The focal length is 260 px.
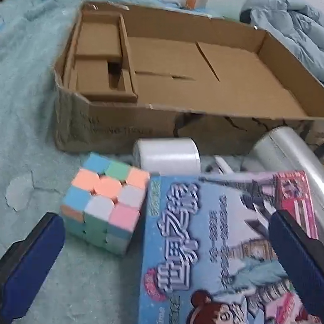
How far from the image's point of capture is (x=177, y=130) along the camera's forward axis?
0.912ft

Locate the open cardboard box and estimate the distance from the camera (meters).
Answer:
[199, 74], 0.460 meters

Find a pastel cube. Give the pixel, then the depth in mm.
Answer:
(105, 205), 188 mm

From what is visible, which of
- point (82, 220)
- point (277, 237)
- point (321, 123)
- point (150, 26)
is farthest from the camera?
point (150, 26)

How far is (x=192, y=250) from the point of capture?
0.173 m

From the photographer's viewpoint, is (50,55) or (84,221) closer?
(84,221)

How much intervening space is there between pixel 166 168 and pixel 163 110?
0.060 meters

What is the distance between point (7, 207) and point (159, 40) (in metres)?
0.477

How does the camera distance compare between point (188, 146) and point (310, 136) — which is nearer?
point (188, 146)

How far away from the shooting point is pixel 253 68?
1.745 feet

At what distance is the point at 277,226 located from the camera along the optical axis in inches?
4.03

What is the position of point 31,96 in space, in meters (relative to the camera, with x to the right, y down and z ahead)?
(-0.186, -0.089, 0.320)

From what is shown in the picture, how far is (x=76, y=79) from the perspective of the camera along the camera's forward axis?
0.273m

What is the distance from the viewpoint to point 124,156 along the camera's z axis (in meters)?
0.294

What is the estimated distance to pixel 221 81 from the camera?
45.8 centimetres

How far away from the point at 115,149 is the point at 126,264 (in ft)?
0.427

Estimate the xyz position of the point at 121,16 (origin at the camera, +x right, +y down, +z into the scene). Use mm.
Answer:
(-78, -269, 417)

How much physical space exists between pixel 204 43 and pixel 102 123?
0.429 meters

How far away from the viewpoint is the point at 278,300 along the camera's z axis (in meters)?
0.148
